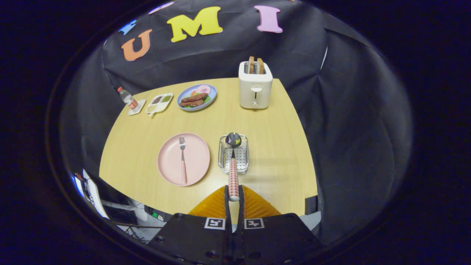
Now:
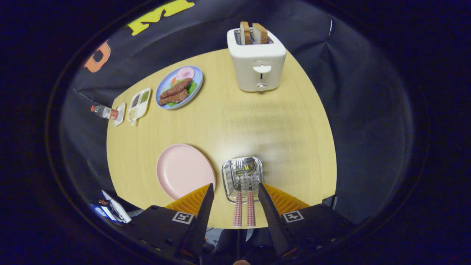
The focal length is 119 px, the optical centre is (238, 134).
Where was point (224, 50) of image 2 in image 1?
[234, 78]
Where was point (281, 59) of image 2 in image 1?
[269, 83]
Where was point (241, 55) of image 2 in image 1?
[245, 79]
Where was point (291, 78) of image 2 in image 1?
[279, 103]
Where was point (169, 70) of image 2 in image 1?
[191, 84]
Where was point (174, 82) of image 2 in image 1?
[194, 93]
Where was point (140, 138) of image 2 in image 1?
[151, 127]
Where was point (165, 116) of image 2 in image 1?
[180, 115]
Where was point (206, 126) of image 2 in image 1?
[211, 126]
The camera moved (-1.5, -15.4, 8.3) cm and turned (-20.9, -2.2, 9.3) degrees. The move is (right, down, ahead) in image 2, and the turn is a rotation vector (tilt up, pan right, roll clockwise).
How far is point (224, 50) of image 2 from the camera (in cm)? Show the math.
Same point in image 1: (234, 78)
Lens distortion: too large to triangulate
Depth ~ 39.4 cm
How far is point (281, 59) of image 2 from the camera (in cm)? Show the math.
Same point in image 1: (269, 83)
Lens distortion: too large to triangulate
Depth ~ 18.7 cm
